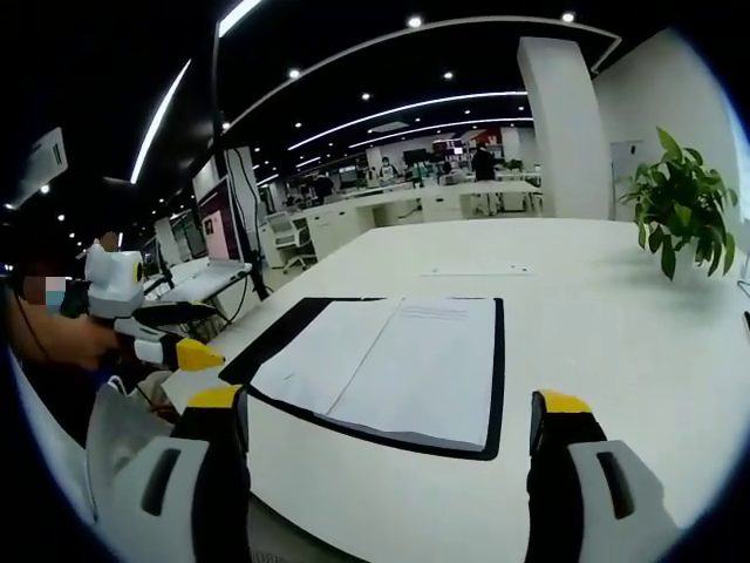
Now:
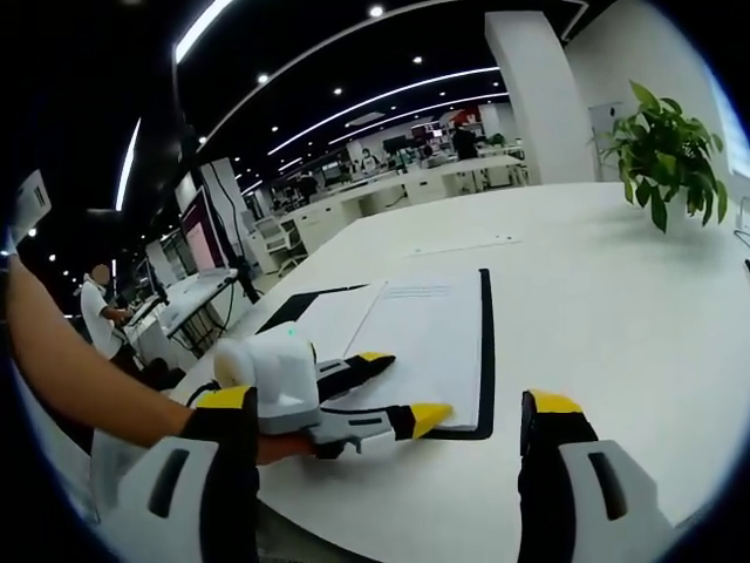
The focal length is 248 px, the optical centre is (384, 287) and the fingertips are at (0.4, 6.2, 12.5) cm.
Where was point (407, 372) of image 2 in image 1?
[419, 392]
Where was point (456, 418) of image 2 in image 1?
[464, 438]
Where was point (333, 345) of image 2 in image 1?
[346, 356]
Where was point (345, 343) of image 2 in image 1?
[359, 356]
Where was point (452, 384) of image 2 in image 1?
[463, 408]
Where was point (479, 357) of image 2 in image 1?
[490, 384]
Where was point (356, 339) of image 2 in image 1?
[371, 354]
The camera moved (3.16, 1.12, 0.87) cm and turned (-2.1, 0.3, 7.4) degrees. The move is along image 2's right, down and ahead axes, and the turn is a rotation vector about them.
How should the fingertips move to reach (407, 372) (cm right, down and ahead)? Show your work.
In image 1: (419, 392)
Lens distortion: too large to triangulate
Depth by eye: about 27.5 cm
Right of the camera: about 2.6 cm
Down from the camera: about 9.8 cm
From the fingertips = (right, down, depth) - fingertips = (2.6, 9.8, 27.5) - (0.4, 6.2, 12.5) = (2.2, 3.6, 15.0) cm
Between the fingers? no
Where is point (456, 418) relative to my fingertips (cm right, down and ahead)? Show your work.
In image 1: (464, 438)
Lens distortion: too large to triangulate
Depth by eye: about 20.3 cm
Right of the camera: about 6.7 cm
Down from the camera: about 12.3 cm
From the fingertips = (right, down, depth) - fingertips = (6.7, 12.3, 20.3) - (0.4, 6.2, 12.5) = (6.3, 6.1, 7.8) cm
Between the fingers? no
